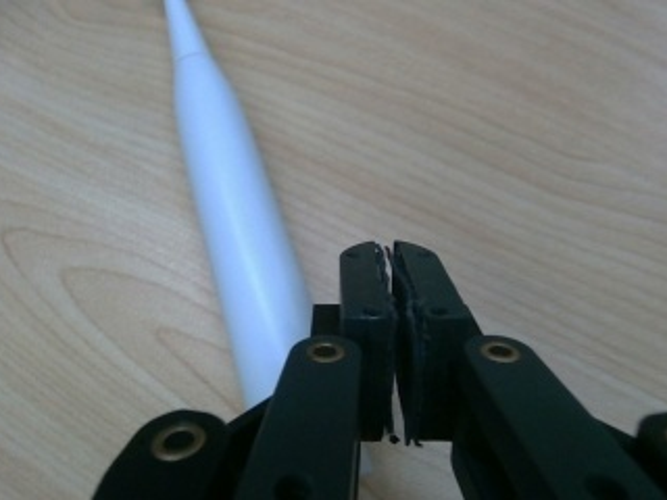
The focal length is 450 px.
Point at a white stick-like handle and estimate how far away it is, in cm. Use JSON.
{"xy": [261, 286], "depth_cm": 12.9}
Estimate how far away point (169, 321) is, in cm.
13.9
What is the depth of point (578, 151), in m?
0.168
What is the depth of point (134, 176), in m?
0.162
